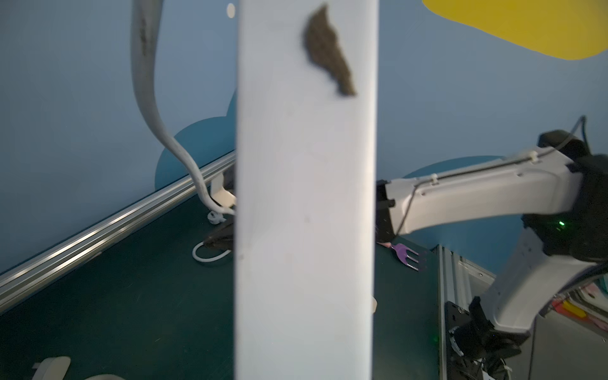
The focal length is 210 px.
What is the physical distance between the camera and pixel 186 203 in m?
0.563

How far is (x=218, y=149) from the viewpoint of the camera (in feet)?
2.007

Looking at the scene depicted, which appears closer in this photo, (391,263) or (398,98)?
(398,98)

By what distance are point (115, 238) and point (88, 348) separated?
16.2 centimetres

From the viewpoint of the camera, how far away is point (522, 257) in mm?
323

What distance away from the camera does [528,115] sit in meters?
0.474

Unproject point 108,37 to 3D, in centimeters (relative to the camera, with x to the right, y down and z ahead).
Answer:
(-27.3, -22.5, 30.5)

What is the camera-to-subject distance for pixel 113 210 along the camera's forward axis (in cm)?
43.1

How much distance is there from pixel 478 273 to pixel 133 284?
3.006 feet

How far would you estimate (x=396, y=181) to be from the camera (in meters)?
0.297

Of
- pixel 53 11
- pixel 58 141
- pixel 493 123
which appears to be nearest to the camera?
pixel 53 11

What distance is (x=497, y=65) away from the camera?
455mm

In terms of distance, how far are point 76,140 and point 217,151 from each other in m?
0.303

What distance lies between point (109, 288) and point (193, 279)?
0.464 feet

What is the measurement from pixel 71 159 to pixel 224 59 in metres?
0.348

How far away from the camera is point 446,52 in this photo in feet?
1.561

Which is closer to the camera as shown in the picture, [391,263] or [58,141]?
[58,141]

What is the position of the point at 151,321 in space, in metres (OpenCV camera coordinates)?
(-0.259, 0.190, 0.372)

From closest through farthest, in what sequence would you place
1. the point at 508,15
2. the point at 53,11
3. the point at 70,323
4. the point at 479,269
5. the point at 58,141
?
1. the point at 53,11
2. the point at 58,141
3. the point at 70,323
4. the point at 508,15
5. the point at 479,269

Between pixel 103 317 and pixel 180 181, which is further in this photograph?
pixel 180 181

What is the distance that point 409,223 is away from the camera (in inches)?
10.73

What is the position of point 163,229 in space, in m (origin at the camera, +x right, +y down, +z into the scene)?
(-0.318, 0.053, 0.497)

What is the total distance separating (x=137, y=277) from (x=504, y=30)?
33.78 inches
